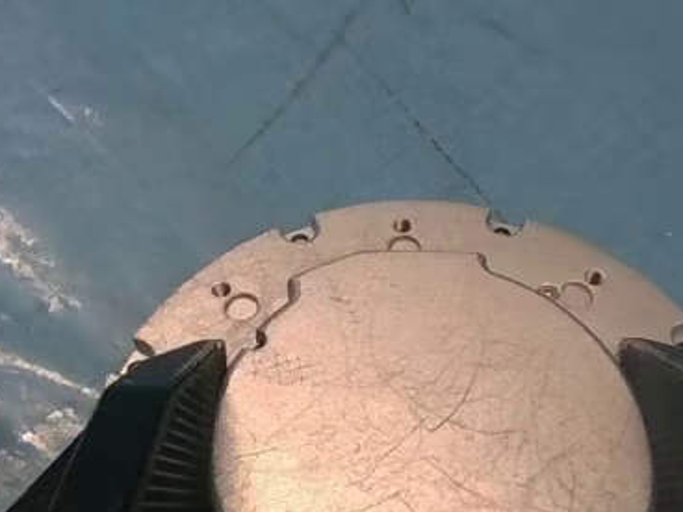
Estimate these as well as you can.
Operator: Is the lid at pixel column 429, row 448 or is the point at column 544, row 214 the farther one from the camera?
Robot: the point at column 544, row 214
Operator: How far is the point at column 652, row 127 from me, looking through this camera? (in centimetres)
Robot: 19.1cm
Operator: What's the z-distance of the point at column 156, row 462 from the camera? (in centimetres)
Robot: 7.3cm
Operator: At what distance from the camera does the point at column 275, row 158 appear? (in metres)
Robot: 0.176m
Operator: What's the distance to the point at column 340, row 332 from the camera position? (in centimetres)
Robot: 10.1cm
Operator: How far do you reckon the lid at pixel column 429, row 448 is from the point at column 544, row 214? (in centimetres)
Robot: 9.6cm
